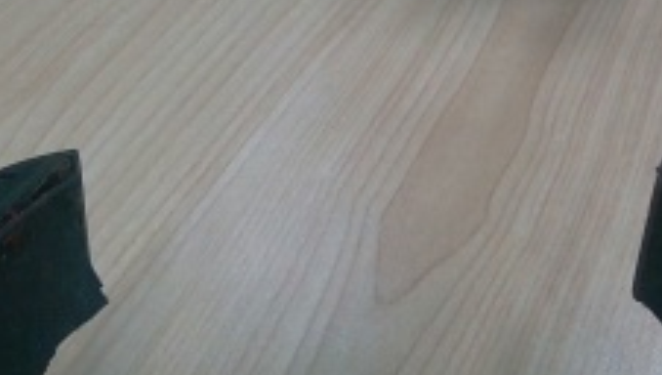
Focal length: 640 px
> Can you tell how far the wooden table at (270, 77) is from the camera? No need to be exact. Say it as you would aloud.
Nineteen centimetres.
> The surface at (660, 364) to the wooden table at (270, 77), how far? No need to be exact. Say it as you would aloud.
Thirteen centimetres.
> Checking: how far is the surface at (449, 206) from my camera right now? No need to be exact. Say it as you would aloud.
Sixteen centimetres.
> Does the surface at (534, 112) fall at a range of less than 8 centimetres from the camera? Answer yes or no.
No.
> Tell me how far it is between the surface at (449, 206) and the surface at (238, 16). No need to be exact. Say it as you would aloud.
Ten centimetres.
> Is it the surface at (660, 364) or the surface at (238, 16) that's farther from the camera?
The surface at (238, 16).
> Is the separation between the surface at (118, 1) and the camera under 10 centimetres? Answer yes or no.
No.
